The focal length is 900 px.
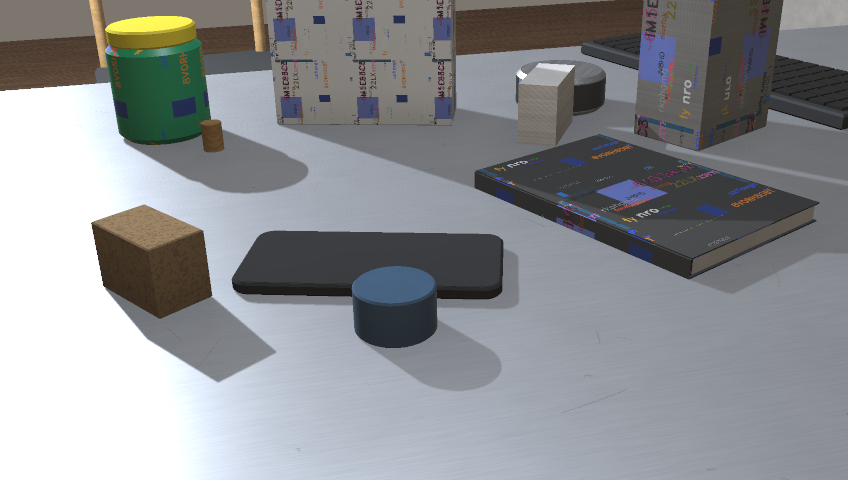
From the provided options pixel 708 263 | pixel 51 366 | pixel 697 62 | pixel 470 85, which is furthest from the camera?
pixel 470 85

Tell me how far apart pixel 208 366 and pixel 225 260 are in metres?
0.13

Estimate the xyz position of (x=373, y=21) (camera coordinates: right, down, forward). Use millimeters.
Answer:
(-44, -191, 786)

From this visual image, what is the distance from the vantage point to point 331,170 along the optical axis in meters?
0.72

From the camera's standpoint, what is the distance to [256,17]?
2260 millimetres

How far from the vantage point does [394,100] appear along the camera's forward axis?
0.81 metres

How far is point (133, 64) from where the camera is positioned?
0.75m

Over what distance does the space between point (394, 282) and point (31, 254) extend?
0.26 m

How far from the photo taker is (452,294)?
51.3 centimetres

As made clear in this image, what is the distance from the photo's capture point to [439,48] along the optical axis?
790 mm

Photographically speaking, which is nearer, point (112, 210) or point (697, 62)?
point (112, 210)

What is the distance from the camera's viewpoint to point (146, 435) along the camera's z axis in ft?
1.33

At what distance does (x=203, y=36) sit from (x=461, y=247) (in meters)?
4.49

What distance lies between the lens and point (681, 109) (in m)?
0.74

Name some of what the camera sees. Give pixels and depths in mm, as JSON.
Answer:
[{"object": "book", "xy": [648, 202], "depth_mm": 605}, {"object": "cylinder", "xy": [212, 135], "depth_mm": 759}]

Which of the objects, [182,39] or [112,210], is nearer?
[112,210]

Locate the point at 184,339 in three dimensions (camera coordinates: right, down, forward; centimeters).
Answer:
(-12.9, 5.3, 48.2)

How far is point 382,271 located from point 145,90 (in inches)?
14.71
